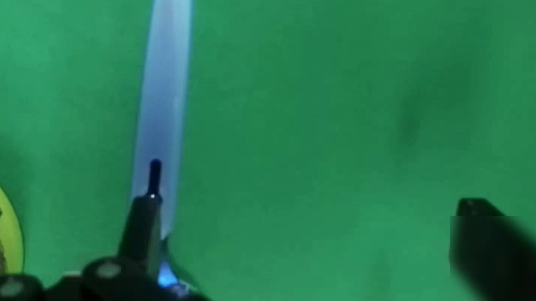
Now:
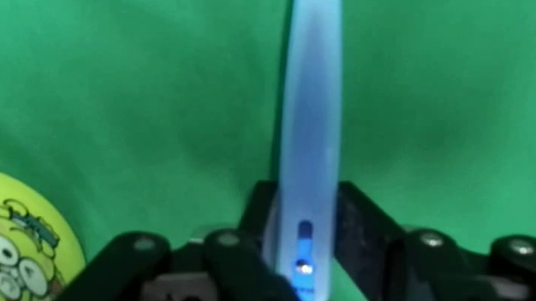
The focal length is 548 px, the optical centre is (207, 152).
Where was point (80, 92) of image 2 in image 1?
[37, 86]
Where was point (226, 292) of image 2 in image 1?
on the gripper
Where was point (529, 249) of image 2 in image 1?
on the gripper
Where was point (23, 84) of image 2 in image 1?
out of view
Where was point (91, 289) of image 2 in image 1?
on the gripper
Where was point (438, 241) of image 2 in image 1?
on the gripper
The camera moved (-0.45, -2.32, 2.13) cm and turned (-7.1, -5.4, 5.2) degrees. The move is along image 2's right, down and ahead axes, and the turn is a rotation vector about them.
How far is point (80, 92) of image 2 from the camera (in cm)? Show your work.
Same point in image 1: (37, 86)
Lens distortion: small
Without the rotation = (37, 86) rotated by (7.1, 5.4, -5.2) degrees = (81, 32)
Parallax in y = 32 - 92 = -60 px
Pixels from centre = 32 - 152 = -120 px
Depth = (focal length * move down - pixels from centre * move ahead) / parallax = (548 * (-2.32) - (-120) * 2.13) / (-60) = (-1271.36 - (-255.6)) / (-60) = -1015.76 / (-60) = 16.9 cm
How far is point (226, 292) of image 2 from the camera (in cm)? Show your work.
Same point in image 1: it moves with the camera, so can't triangulate
Depth ≈ 10.0 cm
